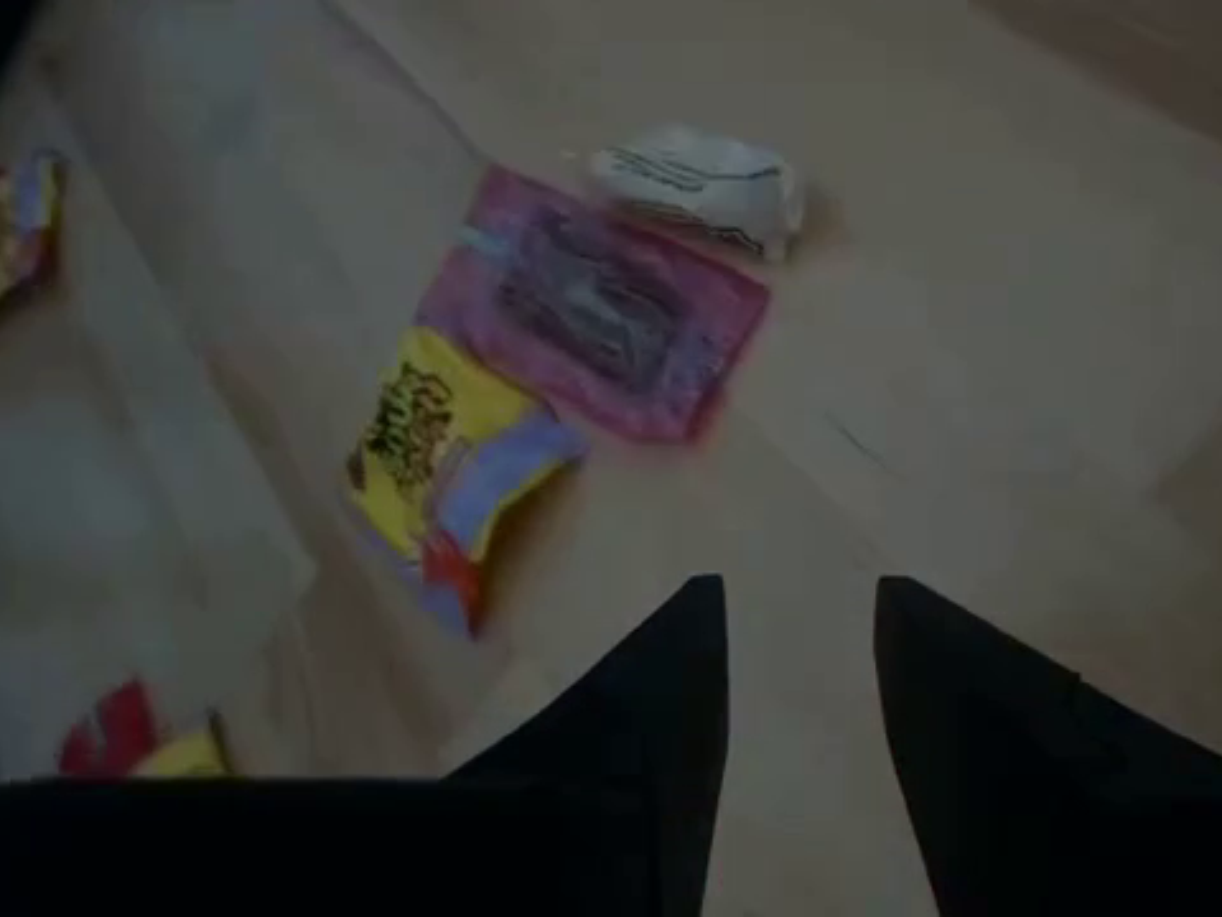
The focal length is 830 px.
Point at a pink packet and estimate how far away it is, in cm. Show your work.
Pixel: (607, 317)
Opposite edges: (550, 392), (632, 228)
Apparent span = sqrt((632 - 550)^2 + (392 - 228)^2) = 183 px
True span ≈ 5.2 cm
Depth = focal length * true span / apparent span = 830 * 5.2 / 183 = 23.6 cm
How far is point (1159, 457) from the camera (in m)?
0.168
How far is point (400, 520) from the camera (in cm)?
24.8
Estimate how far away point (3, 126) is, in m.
0.442
